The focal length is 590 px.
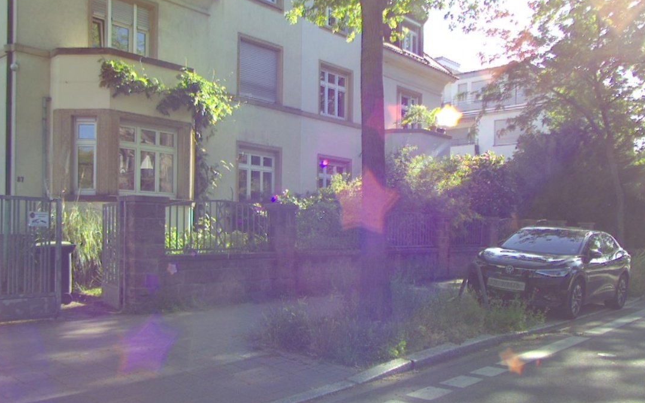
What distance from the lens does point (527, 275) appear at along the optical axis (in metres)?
11.7

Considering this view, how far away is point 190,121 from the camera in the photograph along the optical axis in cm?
1465

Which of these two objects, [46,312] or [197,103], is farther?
[197,103]

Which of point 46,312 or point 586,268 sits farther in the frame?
point 586,268

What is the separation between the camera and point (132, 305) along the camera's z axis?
8.75m

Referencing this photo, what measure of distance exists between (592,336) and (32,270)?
812 centimetres

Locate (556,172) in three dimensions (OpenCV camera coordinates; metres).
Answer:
(9.91, -1.16, 28.18)

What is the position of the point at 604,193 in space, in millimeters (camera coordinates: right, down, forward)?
(11945, -307, 28469)

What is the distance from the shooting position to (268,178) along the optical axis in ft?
64.3

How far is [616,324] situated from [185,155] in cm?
950

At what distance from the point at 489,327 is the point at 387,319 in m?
1.90

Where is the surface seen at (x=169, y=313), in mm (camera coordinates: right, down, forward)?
(-2319, 1635, 8734)

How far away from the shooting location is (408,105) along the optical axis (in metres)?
26.2

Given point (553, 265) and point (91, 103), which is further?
point (91, 103)

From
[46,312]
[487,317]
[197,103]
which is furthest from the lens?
[197,103]

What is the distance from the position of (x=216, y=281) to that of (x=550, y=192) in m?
22.1

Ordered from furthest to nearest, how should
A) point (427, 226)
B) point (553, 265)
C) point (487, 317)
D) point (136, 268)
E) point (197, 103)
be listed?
point (427, 226) → point (197, 103) → point (553, 265) → point (487, 317) → point (136, 268)

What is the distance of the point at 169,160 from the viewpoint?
1580 centimetres

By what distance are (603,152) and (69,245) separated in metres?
26.5

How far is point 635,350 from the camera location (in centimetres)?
851

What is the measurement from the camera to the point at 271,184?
769 inches

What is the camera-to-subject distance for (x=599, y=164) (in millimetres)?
28540

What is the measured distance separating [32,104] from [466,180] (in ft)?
49.0
